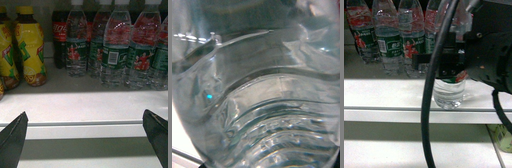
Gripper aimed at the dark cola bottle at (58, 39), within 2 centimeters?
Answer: No
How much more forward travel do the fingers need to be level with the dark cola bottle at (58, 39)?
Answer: 39.8 centimeters
